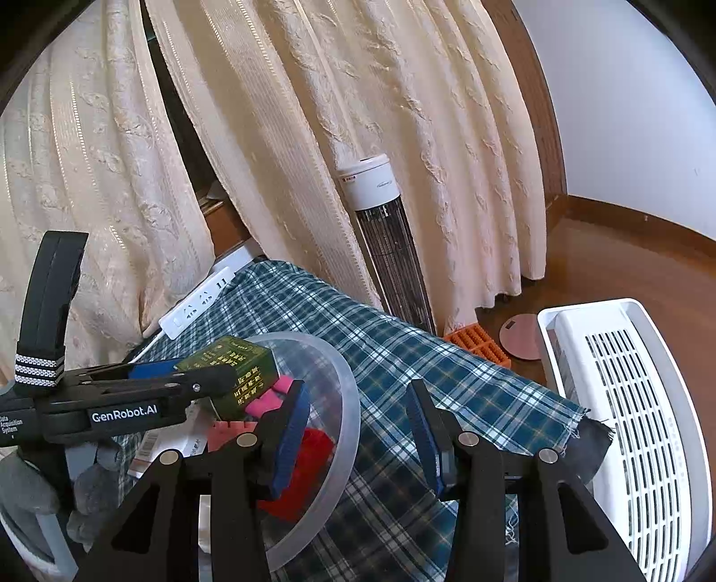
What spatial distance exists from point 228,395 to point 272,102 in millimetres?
485

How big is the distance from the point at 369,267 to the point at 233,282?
303 millimetres

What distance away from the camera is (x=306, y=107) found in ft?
1.579

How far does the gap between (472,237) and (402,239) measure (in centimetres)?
45.4

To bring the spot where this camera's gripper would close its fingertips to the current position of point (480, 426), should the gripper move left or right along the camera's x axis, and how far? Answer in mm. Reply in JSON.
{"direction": "right", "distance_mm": 70}

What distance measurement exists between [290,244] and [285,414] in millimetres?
568

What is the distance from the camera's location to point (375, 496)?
5.30 inches

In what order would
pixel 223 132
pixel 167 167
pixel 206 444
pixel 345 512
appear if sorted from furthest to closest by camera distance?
pixel 223 132 > pixel 167 167 > pixel 206 444 > pixel 345 512

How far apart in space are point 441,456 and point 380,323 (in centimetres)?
19.0

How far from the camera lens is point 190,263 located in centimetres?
42.9

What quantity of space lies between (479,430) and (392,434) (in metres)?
0.056

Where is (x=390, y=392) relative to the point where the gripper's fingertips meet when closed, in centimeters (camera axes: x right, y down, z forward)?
(2.1, 1.9, 6.2)

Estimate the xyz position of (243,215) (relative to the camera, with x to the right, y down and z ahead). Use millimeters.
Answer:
(-248, -211, 524)

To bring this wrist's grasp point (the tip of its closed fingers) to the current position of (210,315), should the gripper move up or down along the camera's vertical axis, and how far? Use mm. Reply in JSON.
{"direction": "up", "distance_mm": 35}

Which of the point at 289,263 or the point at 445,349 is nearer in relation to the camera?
the point at 445,349

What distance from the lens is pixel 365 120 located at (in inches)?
24.60

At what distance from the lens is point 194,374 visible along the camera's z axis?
14.1 centimetres

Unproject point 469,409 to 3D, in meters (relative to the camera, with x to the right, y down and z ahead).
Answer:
(0.068, 0.058, 0.154)

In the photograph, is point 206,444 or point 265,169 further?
point 265,169

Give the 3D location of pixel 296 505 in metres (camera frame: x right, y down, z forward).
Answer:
(-0.037, 0.112, 0.131)

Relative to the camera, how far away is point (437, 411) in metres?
0.092

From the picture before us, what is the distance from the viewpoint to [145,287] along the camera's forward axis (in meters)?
0.472

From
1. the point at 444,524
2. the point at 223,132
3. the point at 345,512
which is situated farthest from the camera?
the point at 223,132

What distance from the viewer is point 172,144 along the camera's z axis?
347 millimetres

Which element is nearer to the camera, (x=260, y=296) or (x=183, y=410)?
(x=183, y=410)

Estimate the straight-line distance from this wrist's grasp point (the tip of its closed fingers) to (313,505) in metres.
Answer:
0.064

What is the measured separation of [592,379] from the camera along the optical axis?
23.8cm
